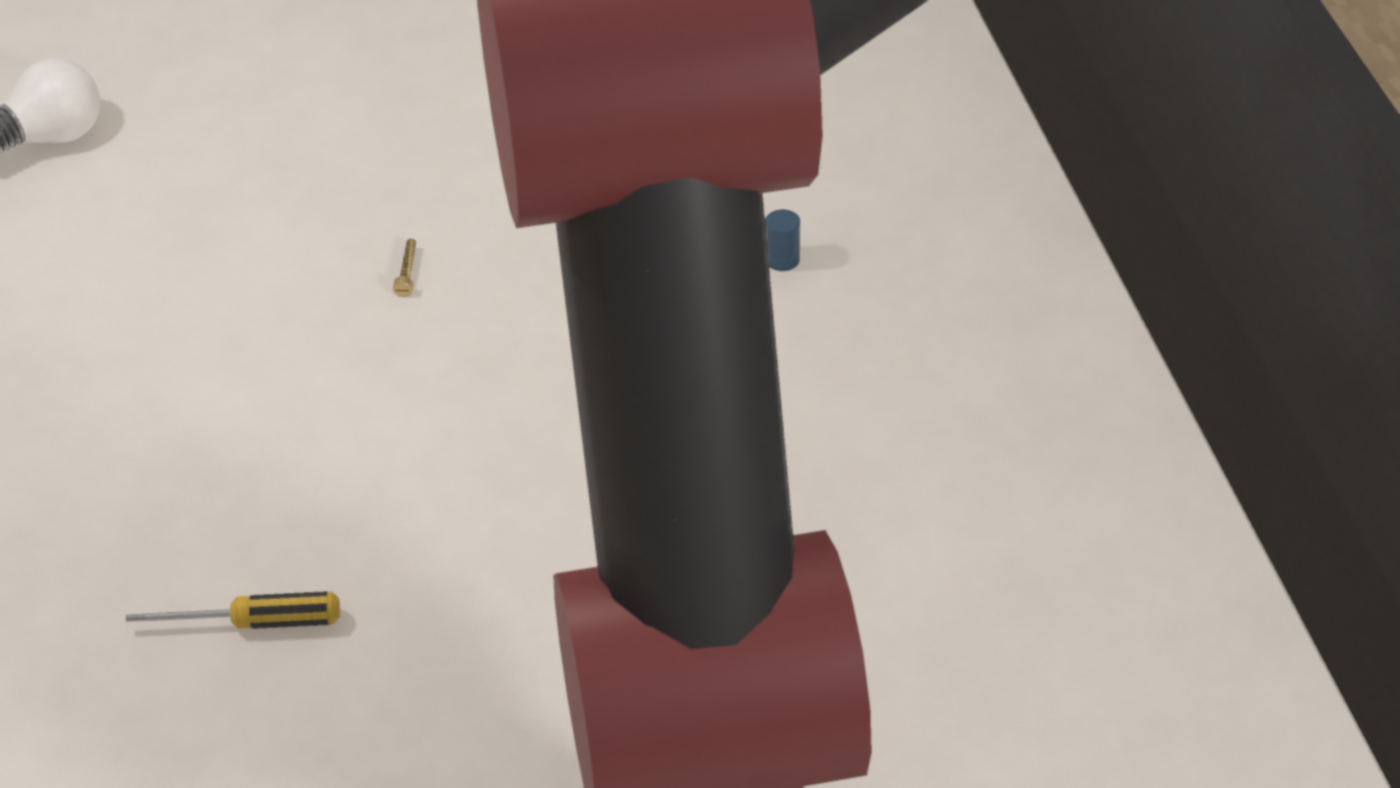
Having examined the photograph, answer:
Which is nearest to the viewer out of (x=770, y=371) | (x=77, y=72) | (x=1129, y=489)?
(x=770, y=371)

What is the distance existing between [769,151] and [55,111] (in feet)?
2.440

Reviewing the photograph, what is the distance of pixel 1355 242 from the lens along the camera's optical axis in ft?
4.392

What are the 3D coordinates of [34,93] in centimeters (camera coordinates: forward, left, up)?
(149.7, 39.6, 17.9)

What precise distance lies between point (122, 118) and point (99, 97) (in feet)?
0.093

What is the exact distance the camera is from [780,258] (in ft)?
4.700

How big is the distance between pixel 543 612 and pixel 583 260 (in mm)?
391

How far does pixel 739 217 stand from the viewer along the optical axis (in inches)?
35.60

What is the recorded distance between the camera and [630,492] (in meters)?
0.935

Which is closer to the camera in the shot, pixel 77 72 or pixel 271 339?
pixel 271 339

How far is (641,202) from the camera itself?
887mm

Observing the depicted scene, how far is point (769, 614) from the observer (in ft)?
3.148

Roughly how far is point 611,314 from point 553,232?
0.565 m

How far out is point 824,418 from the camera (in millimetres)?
1357

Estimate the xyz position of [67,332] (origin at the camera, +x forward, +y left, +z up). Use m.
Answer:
(1.415, 0.355, 0.035)

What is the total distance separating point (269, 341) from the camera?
1407 millimetres

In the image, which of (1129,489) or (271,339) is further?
(271,339)

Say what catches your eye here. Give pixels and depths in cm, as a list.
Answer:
- cylinder (783, 239): 142.2 cm
- screwdriver (265, 611): 124.8 cm
